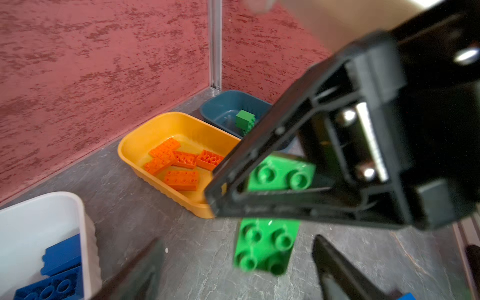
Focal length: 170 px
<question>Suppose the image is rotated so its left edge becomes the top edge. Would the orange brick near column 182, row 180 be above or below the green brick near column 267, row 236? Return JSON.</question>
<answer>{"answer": "above"}</answer>
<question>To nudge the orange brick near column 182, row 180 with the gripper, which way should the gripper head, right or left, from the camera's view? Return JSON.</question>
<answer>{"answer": "left"}</answer>
